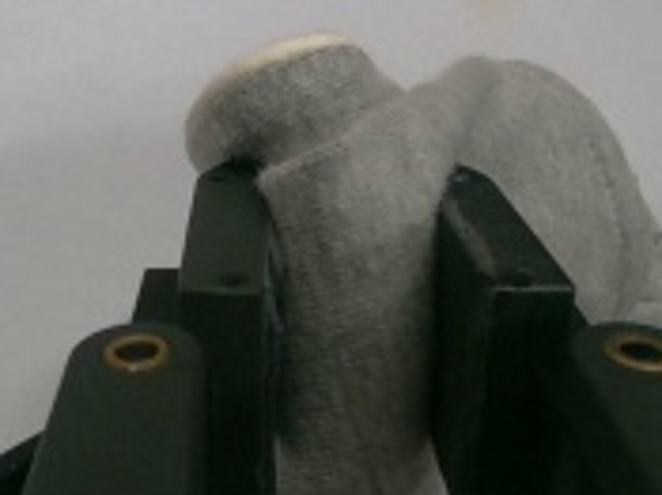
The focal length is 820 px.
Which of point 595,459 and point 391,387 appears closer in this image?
point 595,459

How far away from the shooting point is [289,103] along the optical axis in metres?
0.100

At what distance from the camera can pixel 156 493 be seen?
0.057m

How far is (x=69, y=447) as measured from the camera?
6.1cm

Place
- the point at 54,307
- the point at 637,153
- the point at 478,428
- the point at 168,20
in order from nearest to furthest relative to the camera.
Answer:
the point at 478,428 < the point at 54,307 < the point at 168,20 < the point at 637,153

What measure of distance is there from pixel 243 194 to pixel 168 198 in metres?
0.110

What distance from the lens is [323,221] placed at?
9.3 cm

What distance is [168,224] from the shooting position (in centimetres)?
19.9

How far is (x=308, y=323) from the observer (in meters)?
0.094

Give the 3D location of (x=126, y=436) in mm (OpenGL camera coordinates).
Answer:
(-16, -14, -62)

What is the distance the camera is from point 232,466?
79 mm

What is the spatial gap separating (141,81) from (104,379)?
6.35 inches

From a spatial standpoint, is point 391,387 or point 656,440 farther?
point 391,387

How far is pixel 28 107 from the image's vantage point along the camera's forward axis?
198 mm

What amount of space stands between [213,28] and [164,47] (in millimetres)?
19

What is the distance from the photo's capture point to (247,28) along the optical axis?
243mm

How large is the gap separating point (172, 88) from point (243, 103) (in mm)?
125

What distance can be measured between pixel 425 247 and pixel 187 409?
3.9 cm

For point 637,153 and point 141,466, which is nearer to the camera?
point 141,466

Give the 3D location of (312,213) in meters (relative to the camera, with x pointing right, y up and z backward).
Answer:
(-0.002, 0.004, -0.094)

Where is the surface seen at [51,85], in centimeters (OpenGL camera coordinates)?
(-7.2, 4.2, -20.4)

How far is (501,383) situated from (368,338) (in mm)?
17

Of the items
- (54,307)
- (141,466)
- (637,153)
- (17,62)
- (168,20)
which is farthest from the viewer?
(637,153)
